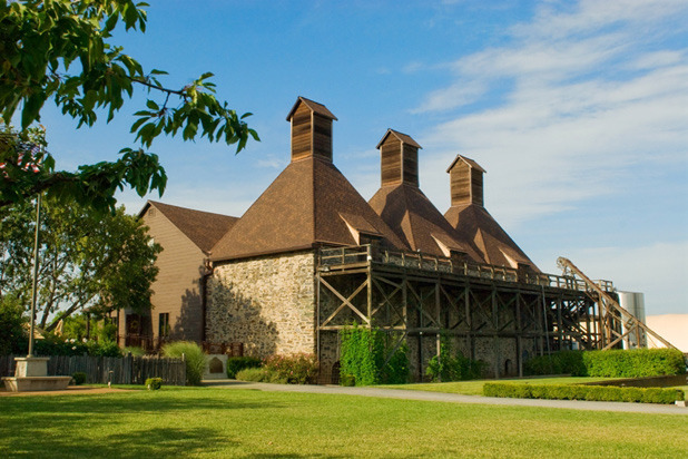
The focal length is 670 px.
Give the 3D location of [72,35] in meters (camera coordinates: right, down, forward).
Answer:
(-1.82, -1.30, 4.47)

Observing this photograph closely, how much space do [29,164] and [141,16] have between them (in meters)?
2.85

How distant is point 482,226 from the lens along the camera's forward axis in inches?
1727

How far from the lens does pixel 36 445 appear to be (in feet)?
31.3

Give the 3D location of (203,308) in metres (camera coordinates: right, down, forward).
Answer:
(-7.06, 3.93, 33.44)

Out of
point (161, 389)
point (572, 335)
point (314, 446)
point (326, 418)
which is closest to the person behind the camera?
point (314, 446)

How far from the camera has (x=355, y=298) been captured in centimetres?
3030

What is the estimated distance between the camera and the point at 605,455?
9.28 metres

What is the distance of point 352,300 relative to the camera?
3025 centimetres

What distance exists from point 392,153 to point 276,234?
12644 mm

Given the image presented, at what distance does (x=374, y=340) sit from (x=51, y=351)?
12542 mm

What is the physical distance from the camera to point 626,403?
707 inches

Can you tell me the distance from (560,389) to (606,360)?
59.3 ft

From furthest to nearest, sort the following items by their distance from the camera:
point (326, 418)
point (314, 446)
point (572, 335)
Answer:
point (572, 335) > point (326, 418) > point (314, 446)

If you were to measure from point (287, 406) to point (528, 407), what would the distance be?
5895mm

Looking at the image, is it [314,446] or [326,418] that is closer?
[314,446]

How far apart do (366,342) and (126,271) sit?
1206 cm

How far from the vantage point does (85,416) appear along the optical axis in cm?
1312

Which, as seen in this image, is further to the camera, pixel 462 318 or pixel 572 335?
pixel 572 335

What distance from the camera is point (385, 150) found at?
4159 cm

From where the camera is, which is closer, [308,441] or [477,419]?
[308,441]

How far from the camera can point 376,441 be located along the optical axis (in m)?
10.2

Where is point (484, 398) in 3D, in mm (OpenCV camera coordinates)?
(4143, 4961, 19625)
